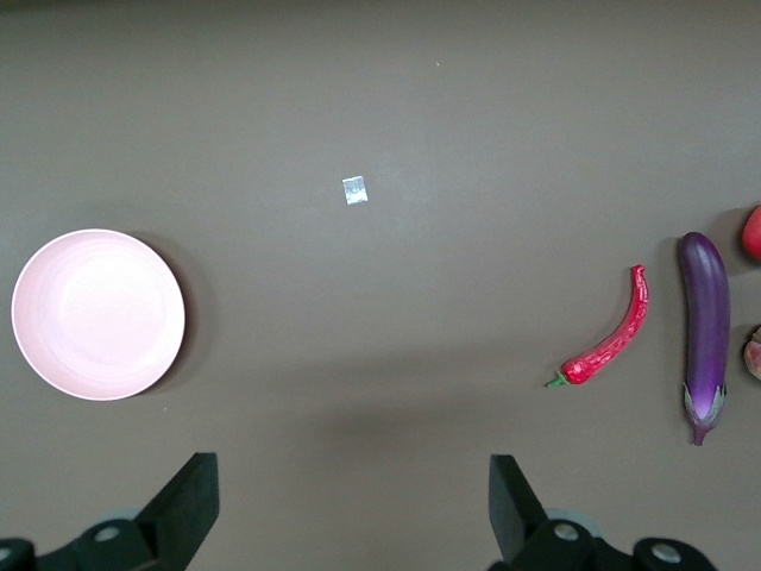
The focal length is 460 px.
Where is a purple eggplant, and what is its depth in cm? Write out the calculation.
Position in the image: (703, 330)
Endpoints: (702, 234), (710, 431)
Size in the image = sqrt((710 - 702)^2 + (431 - 234)^2) = 197 px
True size ≈ 22.9 cm
Depth = focal length * true size / size in the image = 460 * 22.9 / 197 = 53.5 cm
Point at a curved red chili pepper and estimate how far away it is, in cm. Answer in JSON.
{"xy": [612, 337], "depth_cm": 53.6}
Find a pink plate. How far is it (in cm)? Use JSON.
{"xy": [99, 312], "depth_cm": 54.8}
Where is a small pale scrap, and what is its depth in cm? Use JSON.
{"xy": [356, 189], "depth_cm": 53.9}
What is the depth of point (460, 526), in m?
0.567
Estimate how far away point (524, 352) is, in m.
0.551
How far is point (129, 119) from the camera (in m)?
0.535
